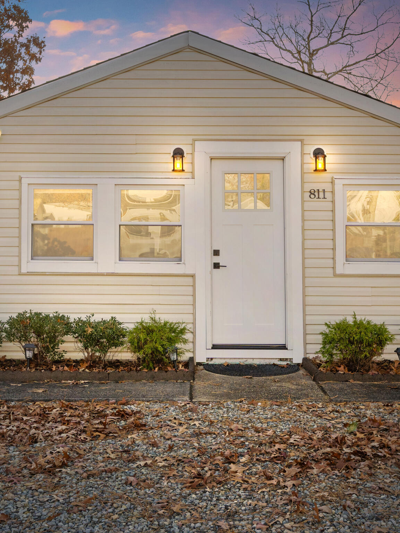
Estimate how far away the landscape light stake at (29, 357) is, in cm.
557.8
